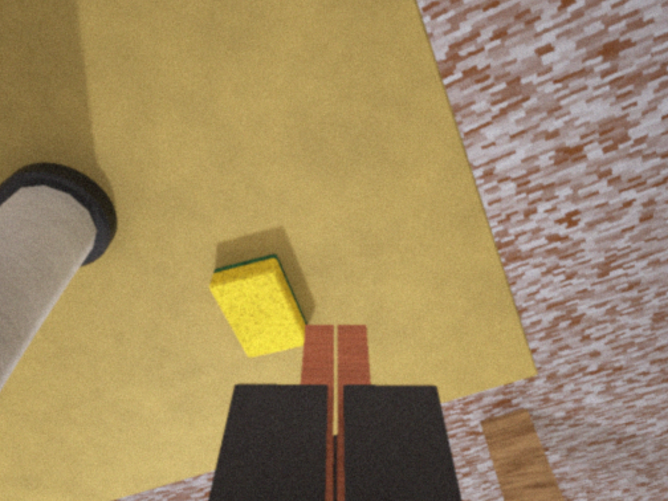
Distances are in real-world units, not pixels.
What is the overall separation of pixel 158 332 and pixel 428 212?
0.942 ft

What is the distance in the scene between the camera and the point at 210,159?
1.267ft

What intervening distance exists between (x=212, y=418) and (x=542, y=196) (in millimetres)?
1150

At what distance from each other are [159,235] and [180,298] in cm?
7.1

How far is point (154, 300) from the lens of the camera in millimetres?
465

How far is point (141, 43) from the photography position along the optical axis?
337 mm

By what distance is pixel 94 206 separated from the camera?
386mm

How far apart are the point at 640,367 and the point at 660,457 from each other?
63.0cm

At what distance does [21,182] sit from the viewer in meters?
0.372

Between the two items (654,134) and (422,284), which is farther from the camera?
(654,134)

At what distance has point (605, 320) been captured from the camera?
165.7cm

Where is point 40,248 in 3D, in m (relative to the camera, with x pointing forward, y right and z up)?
(0.328, -0.195, 0.001)

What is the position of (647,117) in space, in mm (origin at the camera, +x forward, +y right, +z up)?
(1264, 802, 341)

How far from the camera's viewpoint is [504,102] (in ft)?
4.055

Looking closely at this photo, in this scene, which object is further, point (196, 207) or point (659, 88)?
point (659, 88)

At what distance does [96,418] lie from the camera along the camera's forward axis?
1.841ft

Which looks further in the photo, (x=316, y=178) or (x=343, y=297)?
(x=343, y=297)
